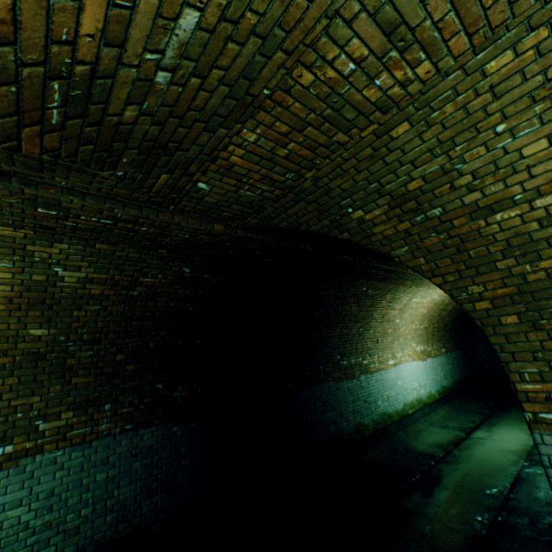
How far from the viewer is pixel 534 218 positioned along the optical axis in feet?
7.61

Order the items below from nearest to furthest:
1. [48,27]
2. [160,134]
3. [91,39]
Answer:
[48,27] < [91,39] < [160,134]

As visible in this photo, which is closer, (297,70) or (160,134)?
(297,70)

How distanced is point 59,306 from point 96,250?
1034 mm

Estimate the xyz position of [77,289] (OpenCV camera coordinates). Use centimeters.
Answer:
(-267, 18, 371)

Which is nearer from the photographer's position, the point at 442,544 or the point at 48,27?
the point at 48,27

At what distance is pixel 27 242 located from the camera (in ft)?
9.93

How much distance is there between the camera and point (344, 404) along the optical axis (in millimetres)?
7730

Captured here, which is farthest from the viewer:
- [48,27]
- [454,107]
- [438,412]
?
[438,412]

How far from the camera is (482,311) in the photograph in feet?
9.37

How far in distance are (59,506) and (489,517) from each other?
6990 millimetres

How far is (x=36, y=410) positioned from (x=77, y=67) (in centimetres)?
447

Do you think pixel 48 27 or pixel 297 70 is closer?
pixel 48 27

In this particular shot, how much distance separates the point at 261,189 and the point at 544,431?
3.50 m

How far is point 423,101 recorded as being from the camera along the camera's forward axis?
1914 millimetres

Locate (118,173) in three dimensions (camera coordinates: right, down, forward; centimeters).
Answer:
(-112, -73, 197)

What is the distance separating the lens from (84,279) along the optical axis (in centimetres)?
367

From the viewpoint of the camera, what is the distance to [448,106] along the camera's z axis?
194 cm

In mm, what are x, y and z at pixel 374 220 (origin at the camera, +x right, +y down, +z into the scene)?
(1055, -594, 2949)

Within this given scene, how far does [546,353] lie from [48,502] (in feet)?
19.7

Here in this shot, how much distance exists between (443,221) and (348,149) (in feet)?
3.92

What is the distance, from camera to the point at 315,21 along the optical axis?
54.1 inches

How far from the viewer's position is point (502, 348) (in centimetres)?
279
